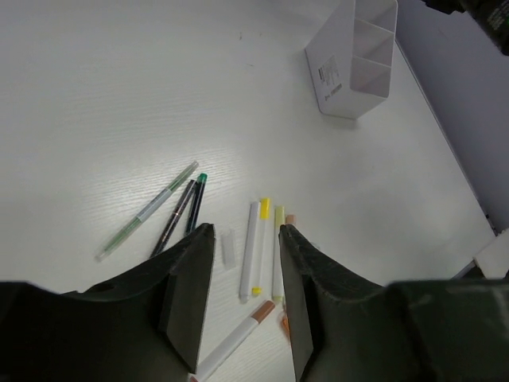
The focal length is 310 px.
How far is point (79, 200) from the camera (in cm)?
31.0
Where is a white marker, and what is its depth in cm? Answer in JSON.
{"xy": [246, 282], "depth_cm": 36.3}
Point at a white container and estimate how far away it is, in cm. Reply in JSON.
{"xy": [348, 55], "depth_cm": 46.6}
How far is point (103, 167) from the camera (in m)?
0.330
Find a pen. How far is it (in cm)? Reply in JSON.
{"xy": [169, 190], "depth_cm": 35.2}
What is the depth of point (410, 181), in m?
0.591
